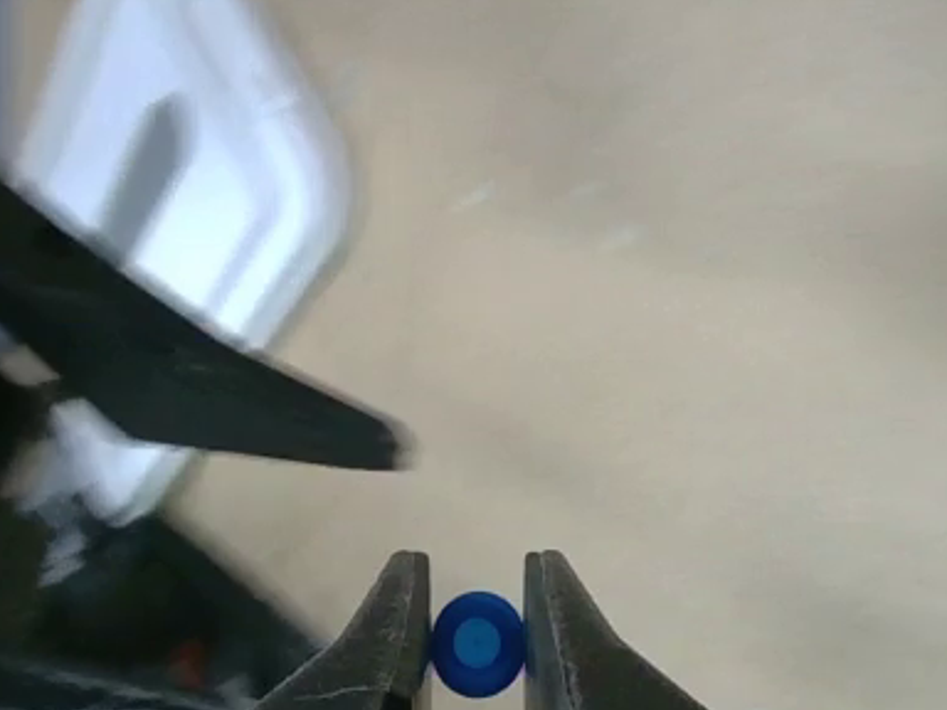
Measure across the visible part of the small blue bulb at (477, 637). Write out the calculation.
Actual size ≈ 1.2 cm
Edges: (477, 592), (477, 696)
Apparent size = 696 - 592 = 104 px
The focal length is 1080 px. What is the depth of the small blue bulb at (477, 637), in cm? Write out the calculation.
Distance from the camera = focal length × actual size / apparent size = 1080 × 1.2 / 104 = 12.5 cm
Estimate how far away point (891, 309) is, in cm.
29.6
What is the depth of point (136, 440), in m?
0.243
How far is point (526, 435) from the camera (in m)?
0.402
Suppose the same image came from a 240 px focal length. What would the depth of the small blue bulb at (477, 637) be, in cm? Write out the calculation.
Distance from the camera = focal length × actual size / apparent size = 240 × 1.2 / 104 = 2.8 cm
